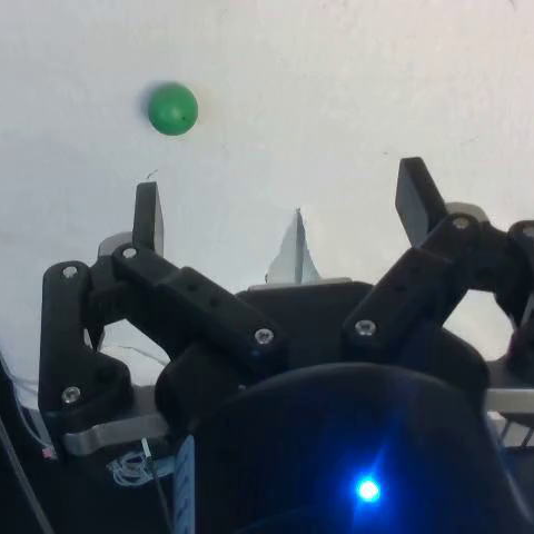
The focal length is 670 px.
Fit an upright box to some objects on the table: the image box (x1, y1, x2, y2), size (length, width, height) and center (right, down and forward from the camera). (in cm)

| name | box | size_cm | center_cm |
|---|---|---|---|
| green ball | [148, 82, 198, 136] | [4.0, 3.4, 3.8] | [-8.0, -14.0, 58.4] |

